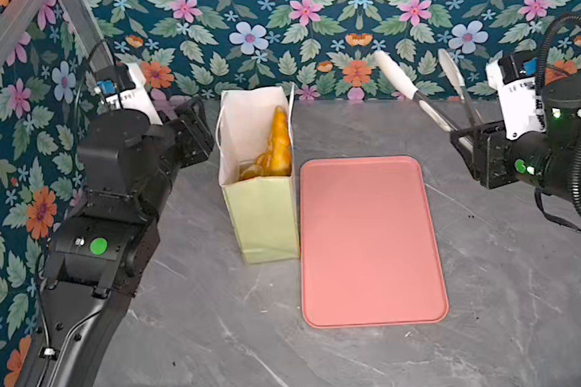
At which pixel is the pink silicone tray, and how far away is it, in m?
(370, 251), 0.972 m
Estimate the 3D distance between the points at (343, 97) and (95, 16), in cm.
60.1
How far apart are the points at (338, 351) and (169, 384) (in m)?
0.290
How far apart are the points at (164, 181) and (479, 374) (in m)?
0.633
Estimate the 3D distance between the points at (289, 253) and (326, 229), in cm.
9.8
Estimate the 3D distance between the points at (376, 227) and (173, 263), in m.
0.409
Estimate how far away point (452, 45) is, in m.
1.136
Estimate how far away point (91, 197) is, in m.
0.475
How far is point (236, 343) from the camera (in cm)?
87.1
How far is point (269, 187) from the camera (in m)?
0.771
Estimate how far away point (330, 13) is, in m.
1.068
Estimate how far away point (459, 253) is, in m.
0.975
